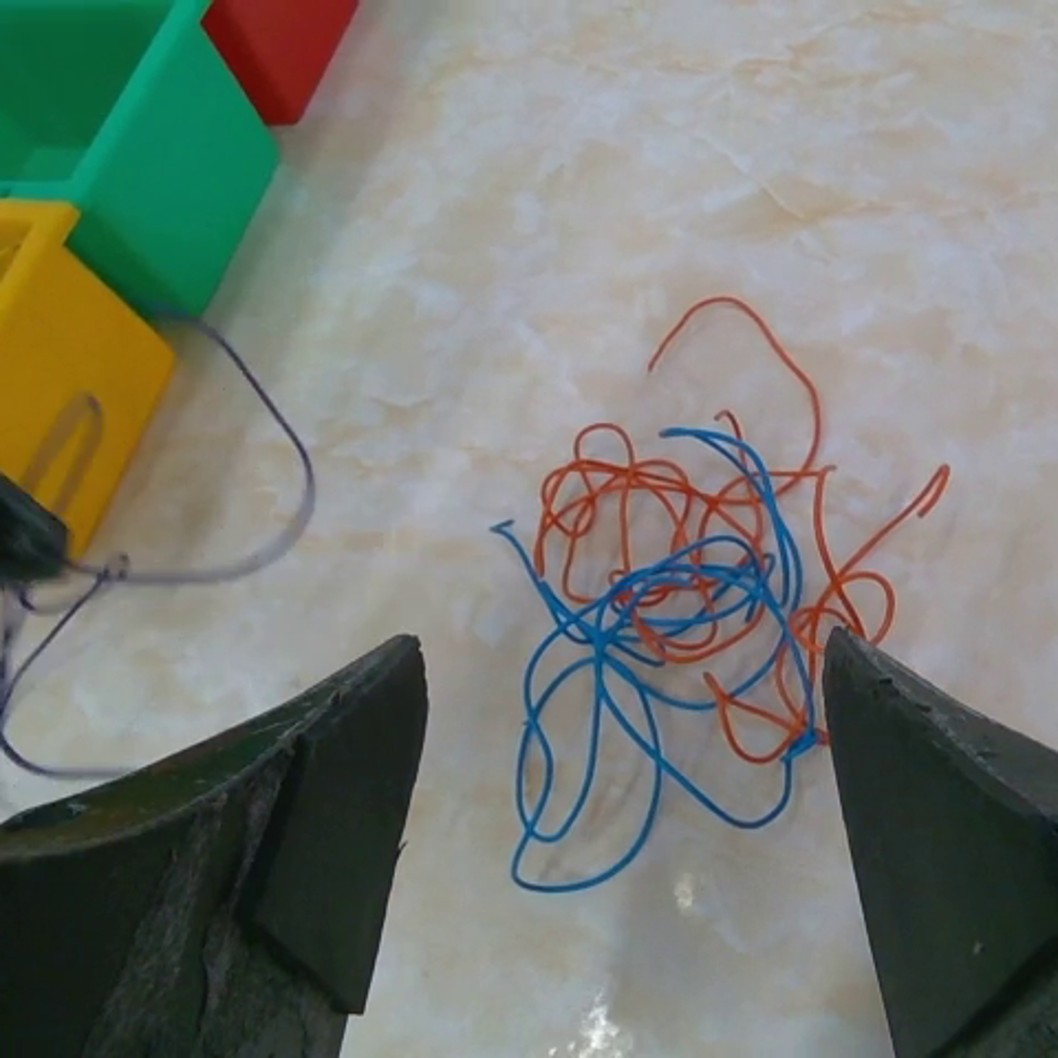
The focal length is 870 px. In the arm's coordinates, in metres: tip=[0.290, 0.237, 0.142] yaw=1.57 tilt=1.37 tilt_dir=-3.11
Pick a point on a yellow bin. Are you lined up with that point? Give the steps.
Yellow bin: at (54, 369)
Where the gripper would land if lowered vertically: (696, 804)
Offset right in the image ≈ -0.222 m
Offset up in the image ≈ 0.145 m
Image right, in the arm's axes = (cos(yaw), sin(yaw)) = (cos(1.57), sin(1.57)) = (0.001, 1.000)
Image up, in the arm's axes = (-sin(yaw), cos(yaw)) = (-1.000, 0.001)
Move = offset right · image right + offset up · image up = -0.222 · (0.001, 1.000) + 0.145 · (-1.000, 0.001) = (-0.145, -0.222) m
Goal = tip + move = (0.290, 0.237) + (-0.145, -0.222) = (0.145, 0.015) m
Length of the move = √((-0.145)² + (-0.222)²) = 0.265 m
Lined up (within 0.02 m)? 0.265 ≥ 0.02, so no
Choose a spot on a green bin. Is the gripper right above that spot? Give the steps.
Green bin: at (78, 93)
Where the gripper would land if lowered vertically: (696, 804)
Offset right in the image ≈ -0.279 m
Offset up in the image ≈ 0.323 m
Image right, in the arm's axes = (cos(yaw), sin(yaw)) = (cos(1.57), sin(1.57)) = (0.001, 1.000)
Image up, in the arm's axes = (-sin(yaw), cos(yaw)) = (-1.000, 0.001)
Move = offset right · image right + offset up · image up = -0.279 · (0.001, 1.000) + 0.323 · (-1.000, 0.001) = (-0.323, -0.279) m
Goal = tip + move = (0.290, 0.237) + (-0.323, -0.279) = (-0.033, -0.042) m
Length of the move = √((-0.323)² + (-0.279)²) = 0.427 m
Lined up (within 0.02 m)? 0.427 ≥ 0.02, so no
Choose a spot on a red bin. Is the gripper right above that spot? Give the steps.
Red bin: at (278, 45)
Where the gripper would land if lowered vertically: (696, 804)
Offset right in the image ≈ -0.183 m
Offset up in the image ≈ 0.340 m
Image right, in the arm's axes = (cos(yaw), sin(yaw)) = (cos(1.57), sin(1.57)) = (0.001, 1.000)
Image up, in the arm's axes = (-sin(yaw), cos(yaw)) = (-1.000, 0.001)
Move = offset right · image right + offset up · image up = -0.183 · (0.001, 1.000) + 0.340 · (-1.000, 0.001) = (-0.340, -0.183) m
Goal = tip + move = (0.290, 0.237) + (-0.340, -0.183) = (-0.050, 0.054) m
Length of the move = √((-0.340)² + (-0.183)²) = 0.386 m
Lined up (within 0.02 m)? 0.386 ≥ 0.02, so no
